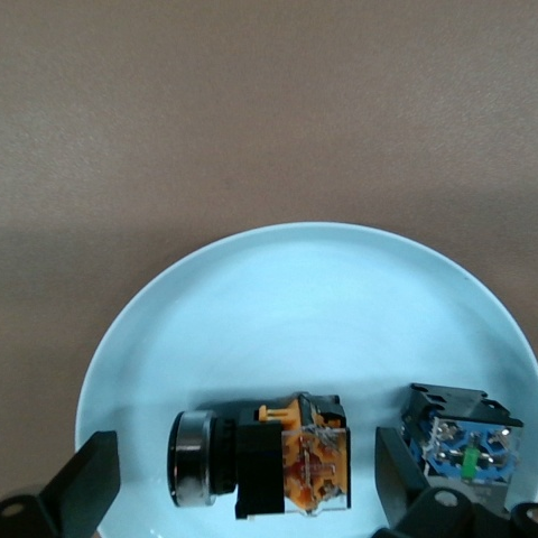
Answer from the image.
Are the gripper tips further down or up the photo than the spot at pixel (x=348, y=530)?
The gripper tips are further up in the photo.

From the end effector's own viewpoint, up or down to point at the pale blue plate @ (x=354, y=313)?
Pointing the TCP at the pale blue plate means moving it in the image up.

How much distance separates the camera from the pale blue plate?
The pale blue plate has a depth from the camera of 17.3cm.

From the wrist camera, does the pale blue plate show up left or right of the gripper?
In this image, the pale blue plate sits on the gripper's right.

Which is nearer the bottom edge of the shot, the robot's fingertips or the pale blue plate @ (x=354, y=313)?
The robot's fingertips are closer to the bottom edge than the pale blue plate @ (x=354, y=313).

